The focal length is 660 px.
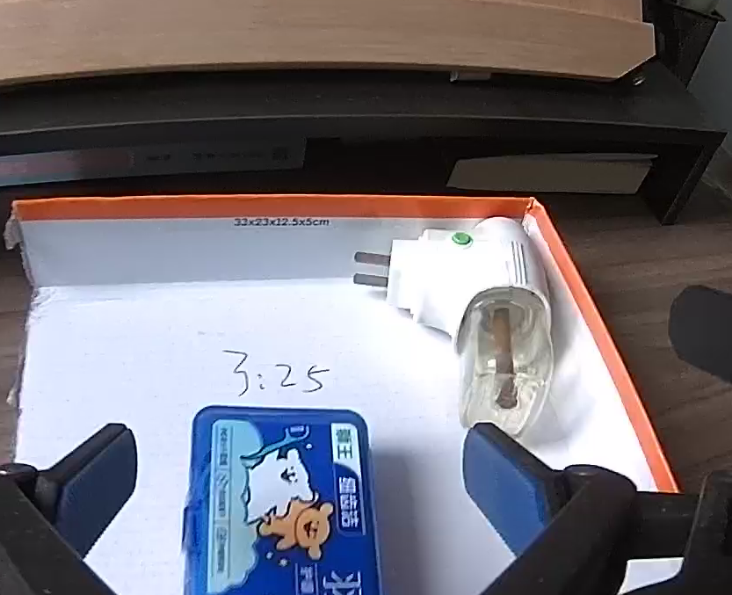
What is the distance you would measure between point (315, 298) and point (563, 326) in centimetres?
10.7

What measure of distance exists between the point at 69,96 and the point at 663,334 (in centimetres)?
30.6

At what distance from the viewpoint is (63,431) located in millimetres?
222

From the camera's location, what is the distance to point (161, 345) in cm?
25.6

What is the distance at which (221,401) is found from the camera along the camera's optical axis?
24.5 cm

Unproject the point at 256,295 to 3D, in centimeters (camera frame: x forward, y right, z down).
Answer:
(28.1, -4.7, -0.1)

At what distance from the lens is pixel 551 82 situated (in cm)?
31.2

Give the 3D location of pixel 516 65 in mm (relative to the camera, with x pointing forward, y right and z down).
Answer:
(294, 73, -109)

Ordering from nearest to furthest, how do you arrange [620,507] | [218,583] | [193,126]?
[620,507], [218,583], [193,126]

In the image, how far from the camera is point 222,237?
265mm

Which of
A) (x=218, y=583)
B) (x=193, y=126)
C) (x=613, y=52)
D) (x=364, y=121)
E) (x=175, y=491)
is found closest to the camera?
(x=218, y=583)

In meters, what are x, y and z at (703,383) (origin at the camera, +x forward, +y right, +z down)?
(0.306, 0.175, 0.045)

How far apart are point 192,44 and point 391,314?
0.143m

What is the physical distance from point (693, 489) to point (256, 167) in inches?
10.57

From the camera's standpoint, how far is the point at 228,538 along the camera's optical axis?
0.179m

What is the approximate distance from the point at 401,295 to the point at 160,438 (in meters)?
0.115

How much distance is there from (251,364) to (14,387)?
9.7 centimetres

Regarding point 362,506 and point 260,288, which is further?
point 260,288

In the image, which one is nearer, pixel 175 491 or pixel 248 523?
pixel 248 523

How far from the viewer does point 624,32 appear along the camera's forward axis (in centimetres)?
31.1

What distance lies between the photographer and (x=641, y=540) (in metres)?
0.091

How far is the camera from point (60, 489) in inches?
3.84

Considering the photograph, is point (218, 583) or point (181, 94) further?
point (181, 94)
